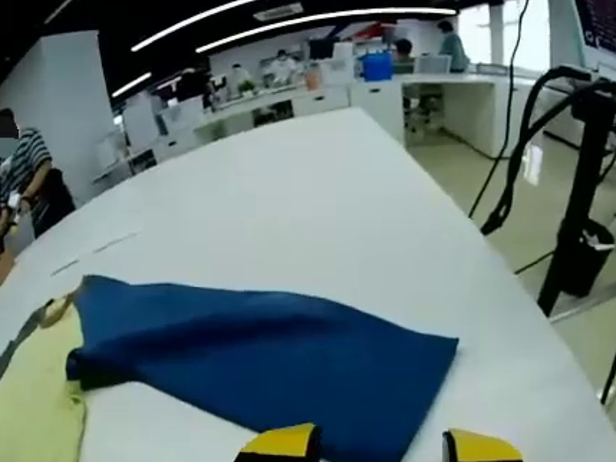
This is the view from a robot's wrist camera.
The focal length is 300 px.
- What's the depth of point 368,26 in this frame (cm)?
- ~510.6 cm.
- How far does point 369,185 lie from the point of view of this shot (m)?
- ~0.354 m.
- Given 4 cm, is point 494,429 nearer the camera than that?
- Nope.
